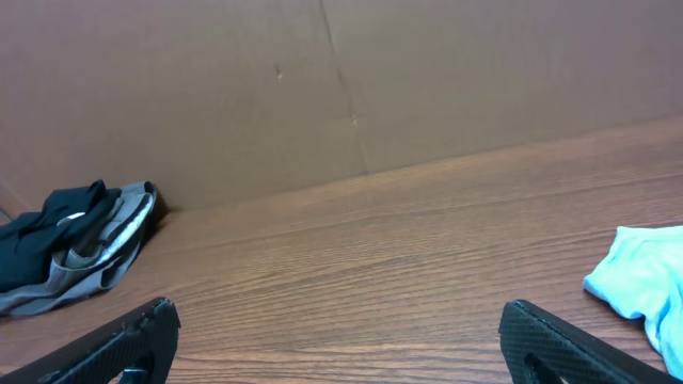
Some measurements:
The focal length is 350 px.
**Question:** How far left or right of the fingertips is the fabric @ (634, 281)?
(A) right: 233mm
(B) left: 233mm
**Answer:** A

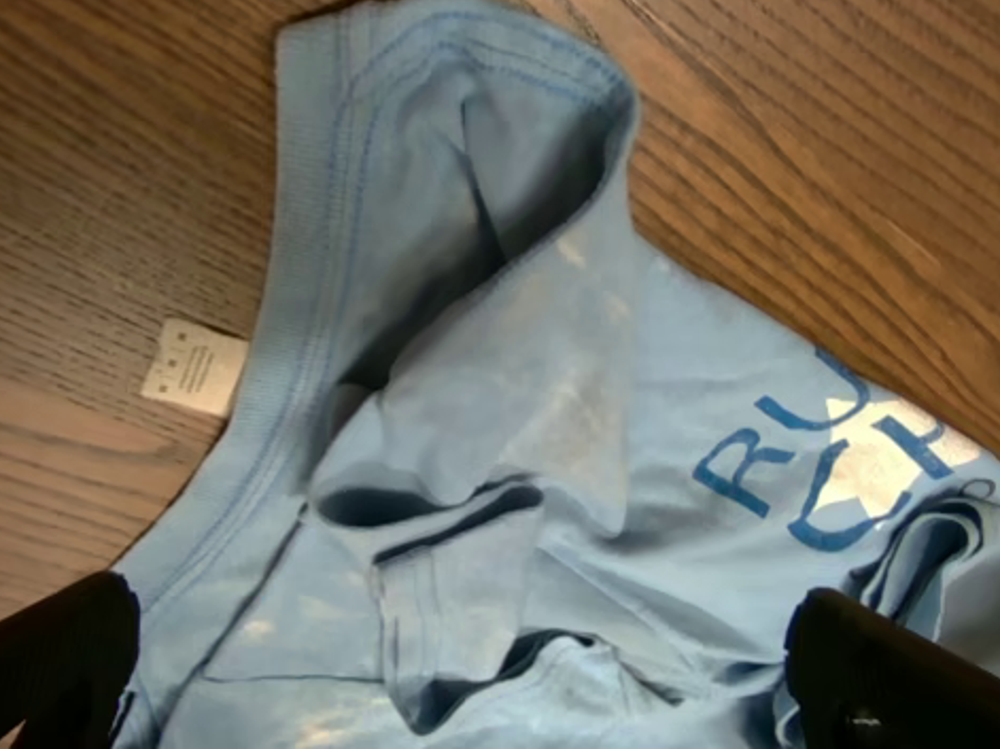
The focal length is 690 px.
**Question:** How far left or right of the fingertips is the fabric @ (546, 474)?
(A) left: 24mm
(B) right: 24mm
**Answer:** B

